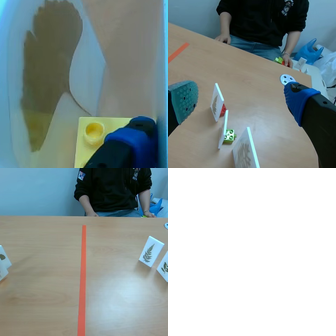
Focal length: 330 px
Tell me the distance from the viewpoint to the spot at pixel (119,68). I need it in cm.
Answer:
20.1 cm
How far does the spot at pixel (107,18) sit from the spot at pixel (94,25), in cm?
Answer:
1.0 cm
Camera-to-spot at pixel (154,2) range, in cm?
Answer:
21.6 cm
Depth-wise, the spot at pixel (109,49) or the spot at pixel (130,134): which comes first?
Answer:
The spot at pixel (130,134)
